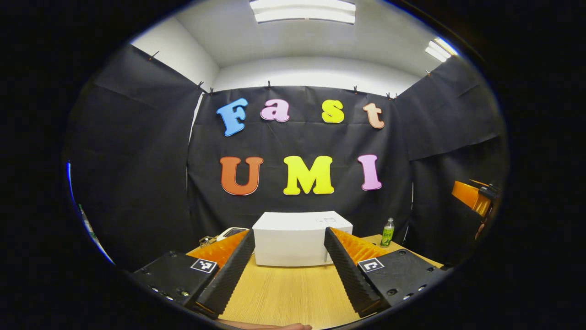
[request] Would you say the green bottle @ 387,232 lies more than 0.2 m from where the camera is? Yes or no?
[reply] Yes
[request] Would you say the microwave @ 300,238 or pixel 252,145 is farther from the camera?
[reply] Pixel 252,145
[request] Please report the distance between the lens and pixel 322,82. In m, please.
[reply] About 1.165 m
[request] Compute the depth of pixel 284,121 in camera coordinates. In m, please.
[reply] About 1.053 m
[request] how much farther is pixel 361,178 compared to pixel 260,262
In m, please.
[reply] About 0.495 m
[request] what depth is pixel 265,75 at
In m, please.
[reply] About 1.574 m
